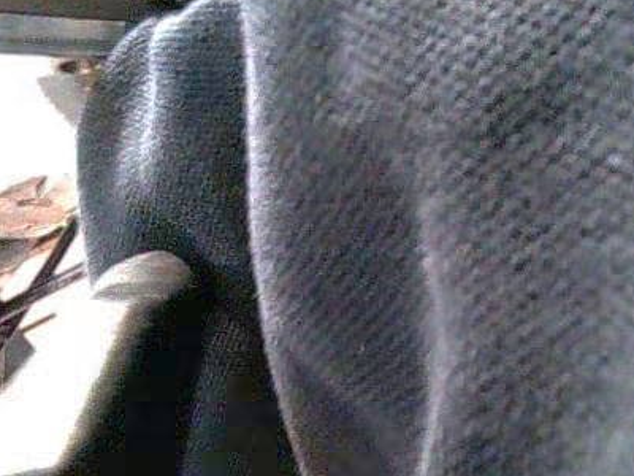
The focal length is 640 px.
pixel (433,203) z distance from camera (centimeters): 5.8
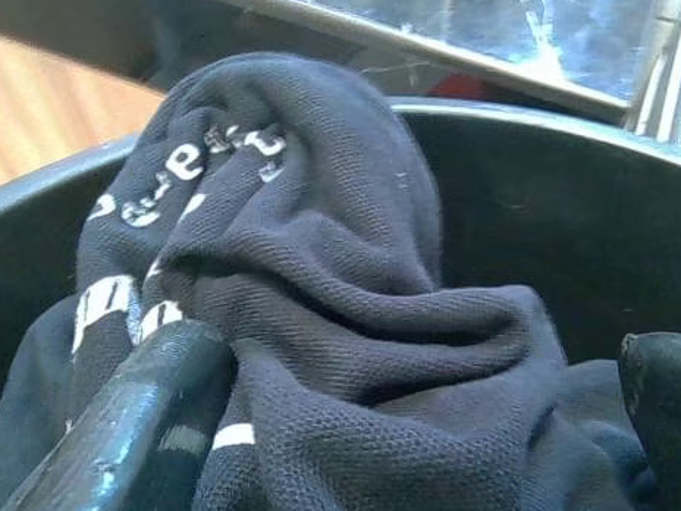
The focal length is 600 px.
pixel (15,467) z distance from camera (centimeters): 11.7
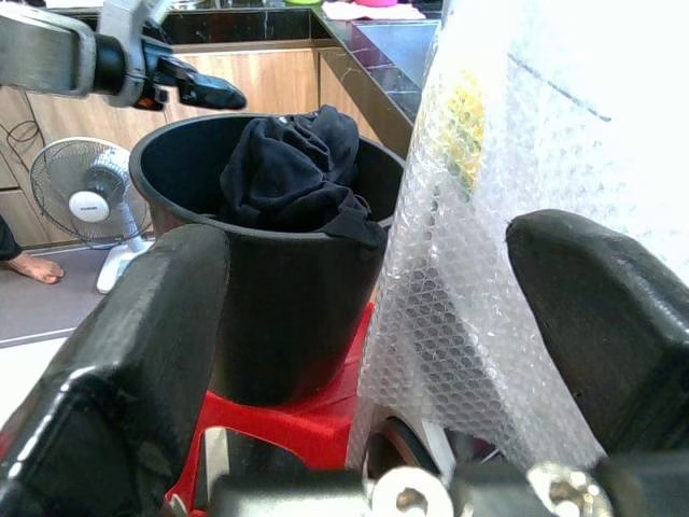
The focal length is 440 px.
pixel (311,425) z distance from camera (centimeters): 49.1
